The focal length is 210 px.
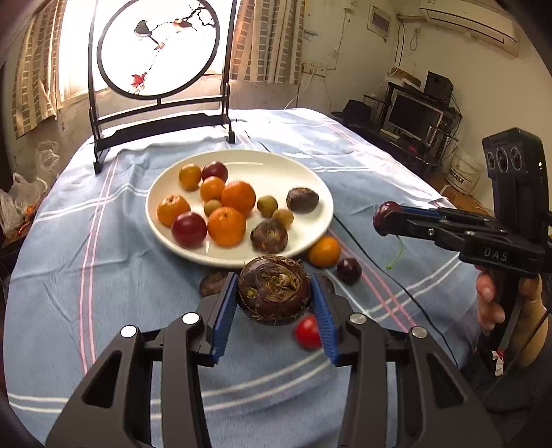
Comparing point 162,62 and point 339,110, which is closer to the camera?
point 162,62

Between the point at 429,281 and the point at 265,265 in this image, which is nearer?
the point at 265,265

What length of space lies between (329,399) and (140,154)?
20.96 inches

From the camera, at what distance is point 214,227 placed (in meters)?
0.22

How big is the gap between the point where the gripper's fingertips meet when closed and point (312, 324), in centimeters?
6.6

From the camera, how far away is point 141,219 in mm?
246

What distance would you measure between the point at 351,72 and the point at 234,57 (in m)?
0.91

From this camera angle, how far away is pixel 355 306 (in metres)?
0.20

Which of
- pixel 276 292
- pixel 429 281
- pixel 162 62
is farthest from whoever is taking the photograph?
pixel 162 62

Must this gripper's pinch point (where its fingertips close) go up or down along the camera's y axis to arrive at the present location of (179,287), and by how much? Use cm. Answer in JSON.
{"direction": "down", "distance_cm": 2.8}

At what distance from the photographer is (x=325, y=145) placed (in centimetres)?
54.4

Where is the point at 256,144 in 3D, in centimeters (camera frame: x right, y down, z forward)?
(-4.1, -19.7, 48.2)

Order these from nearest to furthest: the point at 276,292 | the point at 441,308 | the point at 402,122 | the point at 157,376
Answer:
the point at 276,292 → the point at 157,376 → the point at 441,308 → the point at 402,122

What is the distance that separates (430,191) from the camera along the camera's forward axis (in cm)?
43.2

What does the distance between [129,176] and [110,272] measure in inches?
7.71

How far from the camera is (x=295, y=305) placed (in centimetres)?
10.2

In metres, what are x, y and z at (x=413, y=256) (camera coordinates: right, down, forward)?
(0.209, 0.044, 0.265)

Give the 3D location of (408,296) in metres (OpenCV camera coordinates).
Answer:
(0.164, 0.084, 0.209)

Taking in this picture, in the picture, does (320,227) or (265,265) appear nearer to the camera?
(265,265)

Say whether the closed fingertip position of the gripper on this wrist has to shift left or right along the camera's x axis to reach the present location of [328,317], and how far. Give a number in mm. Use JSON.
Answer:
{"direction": "right", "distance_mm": 24}

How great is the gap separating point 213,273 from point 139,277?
89mm

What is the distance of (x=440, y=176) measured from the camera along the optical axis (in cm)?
108.5

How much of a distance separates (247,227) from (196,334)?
19.8 cm

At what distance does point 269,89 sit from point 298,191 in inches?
44.70

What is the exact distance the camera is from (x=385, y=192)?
1.294 feet

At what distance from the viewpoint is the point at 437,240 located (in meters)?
0.12

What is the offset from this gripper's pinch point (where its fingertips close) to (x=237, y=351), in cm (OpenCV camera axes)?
(-3.2, 7.4, 3.0)
